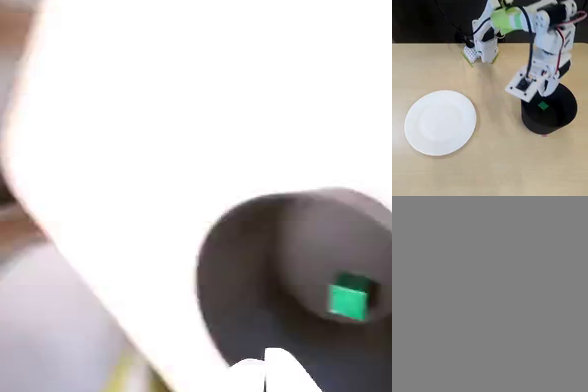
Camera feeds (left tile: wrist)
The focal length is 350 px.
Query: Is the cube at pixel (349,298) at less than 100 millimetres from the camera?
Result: no
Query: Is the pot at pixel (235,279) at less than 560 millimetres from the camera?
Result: yes
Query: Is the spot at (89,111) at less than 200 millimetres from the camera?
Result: no
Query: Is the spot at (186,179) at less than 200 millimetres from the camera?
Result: no
